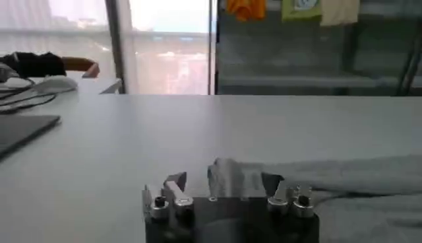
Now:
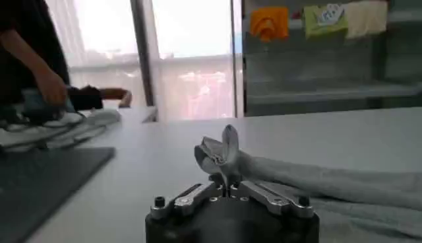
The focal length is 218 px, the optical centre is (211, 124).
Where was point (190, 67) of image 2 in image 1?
[164, 42]
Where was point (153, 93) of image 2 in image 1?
[123, 66]
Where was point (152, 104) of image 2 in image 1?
[122, 78]
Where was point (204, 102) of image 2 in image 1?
[178, 81]
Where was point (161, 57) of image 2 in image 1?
[134, 29]
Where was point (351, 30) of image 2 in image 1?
[325, 17]
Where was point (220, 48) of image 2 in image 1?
[197, 26]
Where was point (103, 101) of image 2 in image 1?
[67, 71]
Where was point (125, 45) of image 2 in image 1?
[96, 13]
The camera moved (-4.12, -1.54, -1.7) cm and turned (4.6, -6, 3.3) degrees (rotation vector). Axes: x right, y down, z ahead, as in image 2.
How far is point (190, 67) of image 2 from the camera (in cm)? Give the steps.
Match in image 1: (164, 42)
Lens distortion: small
Corrected for the turn = (164, 42) rotated by (-4.6, 6, -3.3) degrees = (184, 65)
Shift in x = 184 - 190 = -6 px, too small to triangulate
Depth ≈ 169.1 cm
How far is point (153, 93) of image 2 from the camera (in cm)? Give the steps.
Match in image 1: (123, 66)
Lens distortion: small
Corrected for the turn = (123, 66) rotated by (-4.6, 6, -3.3) degrees = (147, 90)
Shift in x = 147 - 153 = -6 px, too small to triangulate
Depth ≈ 177.7 cm
